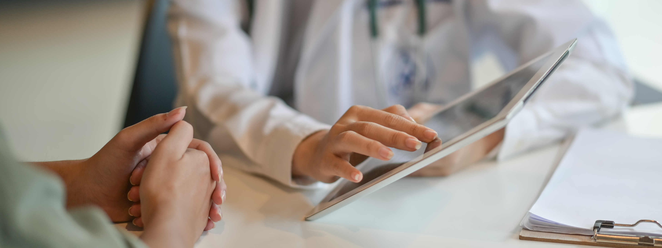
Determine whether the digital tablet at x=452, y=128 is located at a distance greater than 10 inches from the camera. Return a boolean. True
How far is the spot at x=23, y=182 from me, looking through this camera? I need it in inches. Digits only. 12.6
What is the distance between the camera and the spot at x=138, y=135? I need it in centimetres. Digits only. 42.0
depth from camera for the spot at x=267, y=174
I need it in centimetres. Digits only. 58.2
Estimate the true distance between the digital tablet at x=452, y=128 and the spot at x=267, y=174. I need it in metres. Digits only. 0.206
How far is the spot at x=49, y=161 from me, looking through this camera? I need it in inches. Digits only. 17.6
